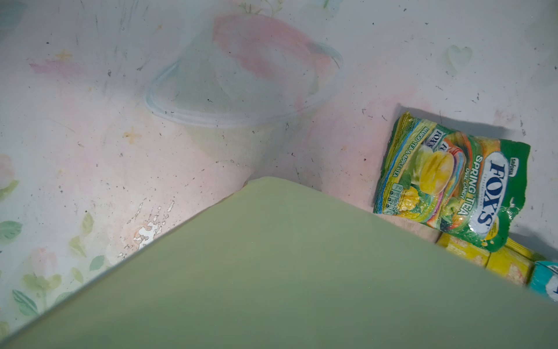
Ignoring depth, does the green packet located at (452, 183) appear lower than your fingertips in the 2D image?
no

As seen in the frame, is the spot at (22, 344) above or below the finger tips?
below

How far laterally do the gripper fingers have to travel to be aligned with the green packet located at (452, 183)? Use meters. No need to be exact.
right by 0.21 meters

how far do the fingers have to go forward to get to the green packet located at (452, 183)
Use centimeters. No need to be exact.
approximately 15 centimeters

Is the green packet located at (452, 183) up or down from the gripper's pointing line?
down

